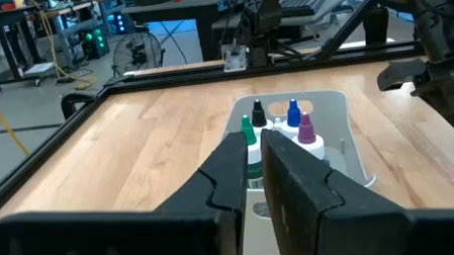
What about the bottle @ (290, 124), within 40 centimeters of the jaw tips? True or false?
true
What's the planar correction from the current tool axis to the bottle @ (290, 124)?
right: 5.7 centimeters, then down: 9.2 centimeters
